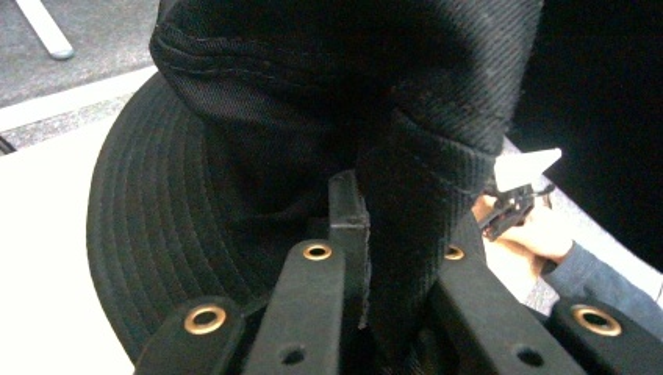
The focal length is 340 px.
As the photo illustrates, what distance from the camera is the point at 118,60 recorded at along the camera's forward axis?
1.20 meters

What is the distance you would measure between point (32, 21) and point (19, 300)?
1272 mm

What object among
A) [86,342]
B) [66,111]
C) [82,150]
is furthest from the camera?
[66,111]

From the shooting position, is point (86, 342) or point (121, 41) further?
point (121, 41)

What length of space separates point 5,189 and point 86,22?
3.849ft

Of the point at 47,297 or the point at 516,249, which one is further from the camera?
the point at 516,249

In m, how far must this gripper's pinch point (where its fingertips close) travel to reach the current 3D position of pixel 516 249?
0.57

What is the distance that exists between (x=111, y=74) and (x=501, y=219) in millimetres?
1283

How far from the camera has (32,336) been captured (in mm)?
347

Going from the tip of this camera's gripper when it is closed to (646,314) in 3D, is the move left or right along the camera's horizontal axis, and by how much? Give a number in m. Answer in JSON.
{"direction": "right", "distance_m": 0.451}

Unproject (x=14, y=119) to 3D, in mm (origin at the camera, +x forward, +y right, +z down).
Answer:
(1008, -947, -204)

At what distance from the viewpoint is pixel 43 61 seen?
3.672ft

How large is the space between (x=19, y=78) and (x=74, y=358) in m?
1.15

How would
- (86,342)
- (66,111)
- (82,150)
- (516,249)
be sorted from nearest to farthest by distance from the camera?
(86,342) → (82,150) → (516,249) → (66,111)

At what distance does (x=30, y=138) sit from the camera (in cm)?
99.2

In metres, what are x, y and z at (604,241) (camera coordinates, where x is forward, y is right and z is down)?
(1.549, 1.255, 0.247)

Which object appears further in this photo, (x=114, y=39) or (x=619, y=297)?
(x=114, y=39)

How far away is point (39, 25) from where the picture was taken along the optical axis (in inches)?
46.03

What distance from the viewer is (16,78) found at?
1066 mm

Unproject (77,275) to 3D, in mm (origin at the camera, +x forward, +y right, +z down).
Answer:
(383, -290, 100)

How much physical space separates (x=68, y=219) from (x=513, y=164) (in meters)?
0.59

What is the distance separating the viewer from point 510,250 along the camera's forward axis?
574mm

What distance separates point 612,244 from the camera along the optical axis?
1.55 meters

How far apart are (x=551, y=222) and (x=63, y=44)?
59.99 inches

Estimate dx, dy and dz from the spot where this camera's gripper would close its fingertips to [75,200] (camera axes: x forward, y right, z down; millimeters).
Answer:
(307, -330, 9)

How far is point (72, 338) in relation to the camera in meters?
0.35

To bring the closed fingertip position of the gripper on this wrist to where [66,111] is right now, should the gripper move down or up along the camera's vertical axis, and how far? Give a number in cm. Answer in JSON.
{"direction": "up", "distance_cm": 24.6}
